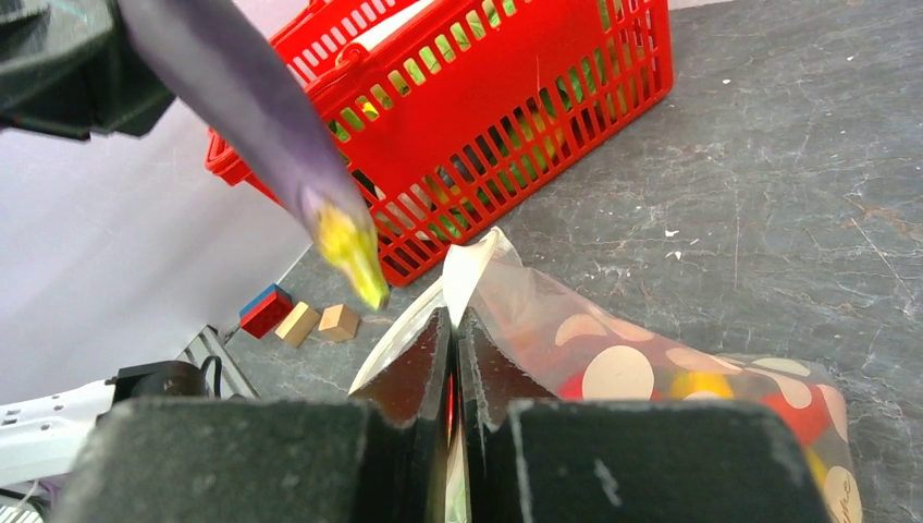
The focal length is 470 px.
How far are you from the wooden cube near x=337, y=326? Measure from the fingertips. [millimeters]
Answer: 395mm
